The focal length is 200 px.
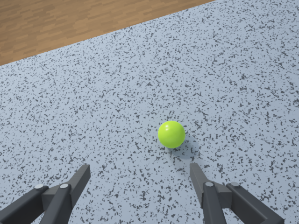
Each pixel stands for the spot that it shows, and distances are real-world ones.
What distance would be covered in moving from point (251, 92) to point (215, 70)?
76 millimetres

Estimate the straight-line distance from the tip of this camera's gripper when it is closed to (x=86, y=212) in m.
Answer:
0.199

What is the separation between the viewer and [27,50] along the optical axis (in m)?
1.906

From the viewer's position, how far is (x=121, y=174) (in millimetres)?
318

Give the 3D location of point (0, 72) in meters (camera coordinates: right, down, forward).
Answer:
(-0.363, -0.096, 0.491)

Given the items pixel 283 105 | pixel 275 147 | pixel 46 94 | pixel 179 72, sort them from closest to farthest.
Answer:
pixel 275 147
pixel 283 105
pixel 179 72
pixel 46 94

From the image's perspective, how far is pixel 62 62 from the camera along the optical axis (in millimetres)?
471

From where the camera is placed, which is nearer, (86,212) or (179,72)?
(86,212)

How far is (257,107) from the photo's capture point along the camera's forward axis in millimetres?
335

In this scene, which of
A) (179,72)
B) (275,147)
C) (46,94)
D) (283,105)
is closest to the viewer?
(275,147)

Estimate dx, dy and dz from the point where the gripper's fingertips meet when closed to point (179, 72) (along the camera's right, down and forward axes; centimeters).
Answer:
(6.7, -12.3, 24.4)

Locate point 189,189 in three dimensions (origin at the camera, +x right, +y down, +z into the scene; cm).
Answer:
(5.8, 11.3, 29.1)

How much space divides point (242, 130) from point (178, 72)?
161 mm

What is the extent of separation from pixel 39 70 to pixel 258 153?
0.483m

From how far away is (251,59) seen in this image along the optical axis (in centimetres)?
38.4

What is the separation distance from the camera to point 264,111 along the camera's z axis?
0.330m

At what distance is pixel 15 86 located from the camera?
0.457 meters

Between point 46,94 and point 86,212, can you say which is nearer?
point 86,212

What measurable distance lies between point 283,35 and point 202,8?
186 millimetres

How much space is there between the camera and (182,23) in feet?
1.534

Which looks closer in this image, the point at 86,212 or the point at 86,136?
the point at 86,212

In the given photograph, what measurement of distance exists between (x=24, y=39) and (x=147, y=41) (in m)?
2.069

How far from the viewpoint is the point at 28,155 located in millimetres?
364

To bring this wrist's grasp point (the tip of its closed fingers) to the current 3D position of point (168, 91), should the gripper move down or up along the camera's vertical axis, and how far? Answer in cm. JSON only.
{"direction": "up", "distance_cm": 8.3}

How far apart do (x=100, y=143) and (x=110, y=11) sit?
1983mm

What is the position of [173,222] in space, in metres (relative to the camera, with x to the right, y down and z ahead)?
(0.032, 0.151, 0.274)

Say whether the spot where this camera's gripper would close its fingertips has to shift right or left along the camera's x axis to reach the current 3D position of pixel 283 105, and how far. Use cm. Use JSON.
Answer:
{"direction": "right", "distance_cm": 22.6}
